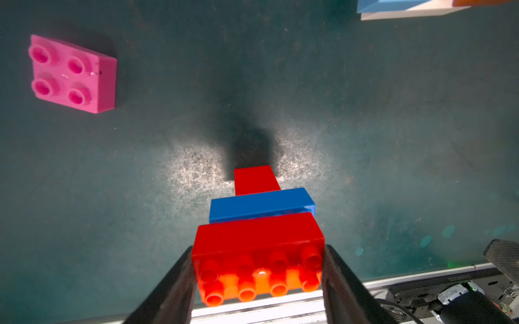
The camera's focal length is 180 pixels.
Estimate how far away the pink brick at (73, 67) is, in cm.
10.3
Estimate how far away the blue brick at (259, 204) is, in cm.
10.0
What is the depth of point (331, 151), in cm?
15.7
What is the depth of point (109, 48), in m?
0.115
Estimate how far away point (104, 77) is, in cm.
11.1
